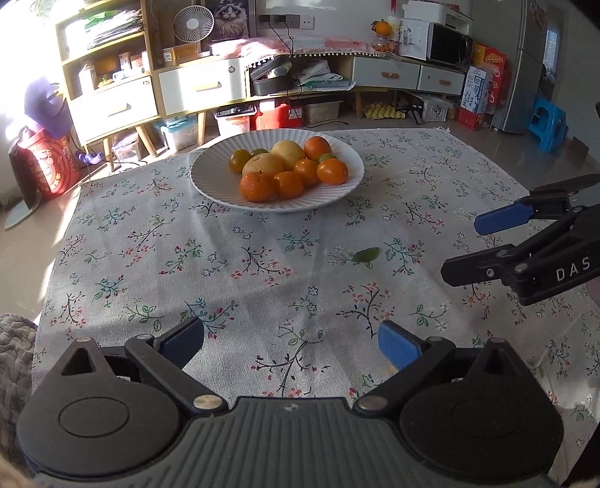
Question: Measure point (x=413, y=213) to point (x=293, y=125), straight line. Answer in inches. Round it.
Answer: Point (x=413, y=213) and point (x=293, y=125) are 44 inches apart.

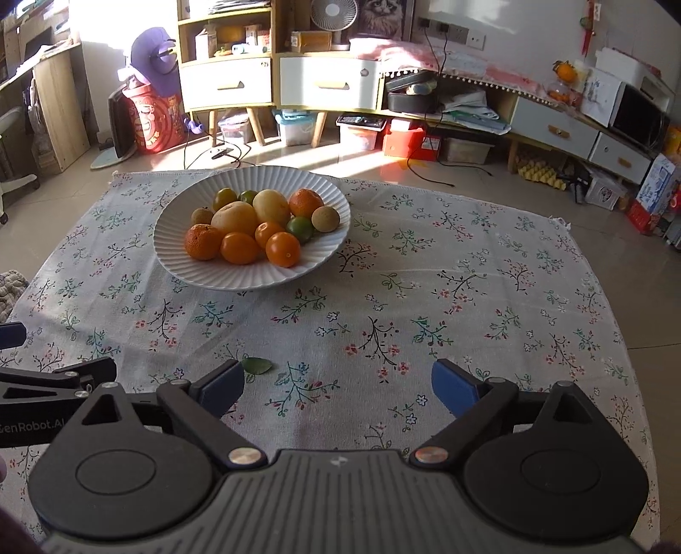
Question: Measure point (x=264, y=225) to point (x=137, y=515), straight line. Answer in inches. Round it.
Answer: Point (x=264, y=225) and point (x=137, y=515) are 11 inches apart.

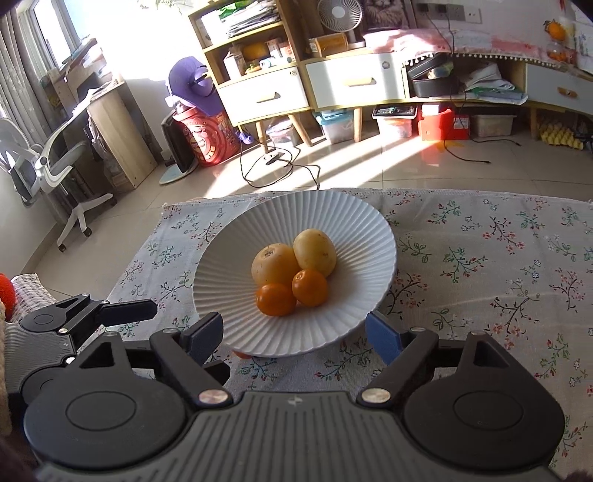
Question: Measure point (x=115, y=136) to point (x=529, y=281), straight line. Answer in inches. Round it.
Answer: Point (x=115, y=136) and point (x=529, y=281) are 79 inches apart.

